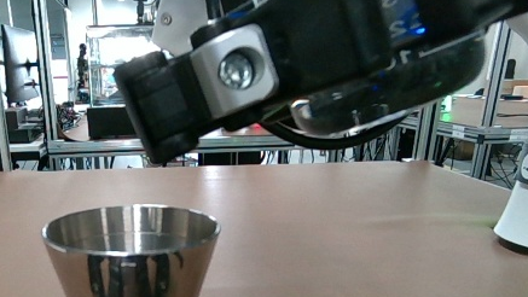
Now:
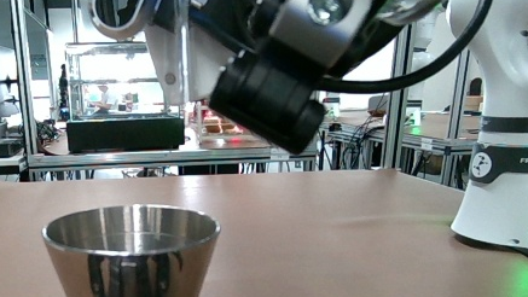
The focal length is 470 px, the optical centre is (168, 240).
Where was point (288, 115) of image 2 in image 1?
moved
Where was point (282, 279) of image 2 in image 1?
[315, 287]
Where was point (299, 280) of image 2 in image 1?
[333, 288]
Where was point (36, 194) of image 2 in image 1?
[58, 185]
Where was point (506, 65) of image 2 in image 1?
out of view
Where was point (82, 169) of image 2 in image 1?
[102, 156]
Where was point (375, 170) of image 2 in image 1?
[406, 162]
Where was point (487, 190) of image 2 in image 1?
out of view
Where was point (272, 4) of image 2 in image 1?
moved
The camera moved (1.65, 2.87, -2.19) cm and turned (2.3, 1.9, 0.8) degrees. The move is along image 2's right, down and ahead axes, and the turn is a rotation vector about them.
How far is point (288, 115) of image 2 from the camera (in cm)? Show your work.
Same point in image 1: it moved, so can't triangulate
Depth: about 20.6 cm
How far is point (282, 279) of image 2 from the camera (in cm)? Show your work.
Same point in image 1: (315, 287)
Lens distortion: small
With the camera's turn undone = (315, 287) rotated by (-2.3, -1.9, -0.8) degrees = (299, 304)
Shift in y = 304 - 279 = 25 px
Pixels from centre = 304 - 240 = 64 px
Depth = (focal length * move down - pixels from centre * move ahead) / shift = (470 * 2.87 - 64 * (-2.19)) / 25 = (1348.9 - (-140.16)) / 25 = 1489.06 / 25 = 59.6 cm
